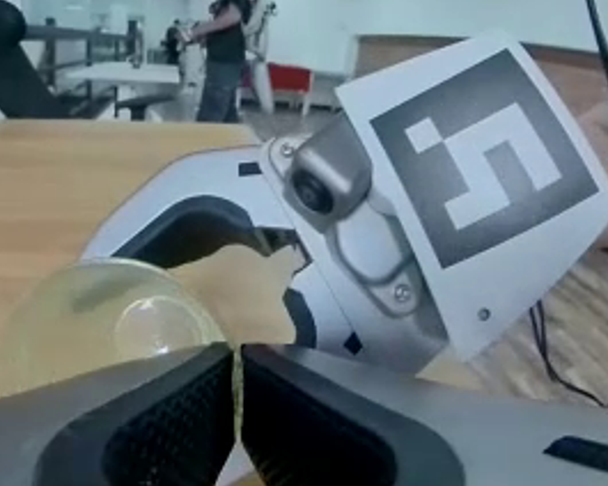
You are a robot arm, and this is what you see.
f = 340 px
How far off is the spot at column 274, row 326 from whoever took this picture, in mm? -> I'd estimate 281 mm.
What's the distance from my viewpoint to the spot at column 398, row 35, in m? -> That's 4.457 m.
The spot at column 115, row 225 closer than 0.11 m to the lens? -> No.
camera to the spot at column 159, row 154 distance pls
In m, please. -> Somewhere near 0.564 m.
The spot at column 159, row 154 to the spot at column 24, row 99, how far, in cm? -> About 62.1 cm apart.
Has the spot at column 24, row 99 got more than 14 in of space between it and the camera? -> Yes.
